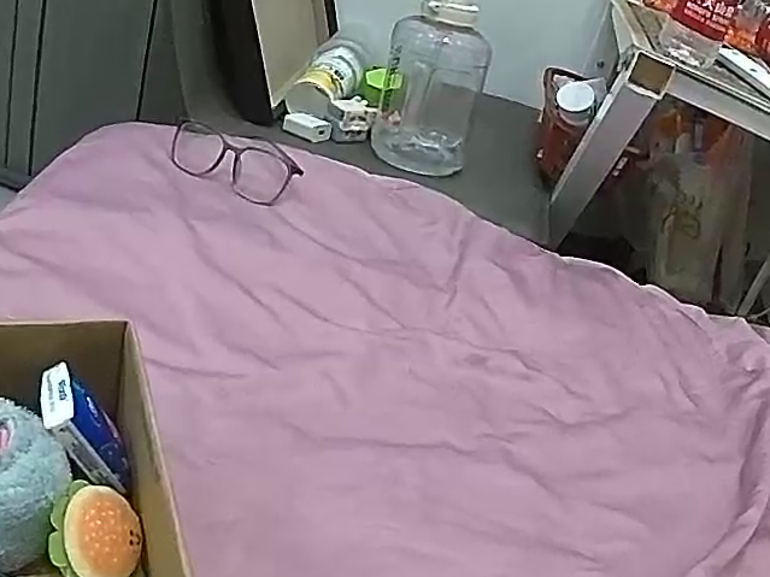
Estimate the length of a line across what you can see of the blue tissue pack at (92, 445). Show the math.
Actual span ≈ 9.0 cm
Opposite edges: (44, 371), (126, 496)
Span in pixels = √((126 − 44)² + (496 − 371)²) = 149 px
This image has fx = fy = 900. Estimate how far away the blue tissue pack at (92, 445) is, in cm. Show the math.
Depth = focal length × actual span / span in pixels = 900 × 9.0 / 149 = 54.4 cm
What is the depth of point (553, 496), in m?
0.617
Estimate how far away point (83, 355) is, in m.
0.545
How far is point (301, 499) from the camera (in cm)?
58.7
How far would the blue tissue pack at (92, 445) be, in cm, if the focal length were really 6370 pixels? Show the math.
Depth = focal length × actual span / span in pixels = 6370 × 9.0 / 149 = 384.8 cm
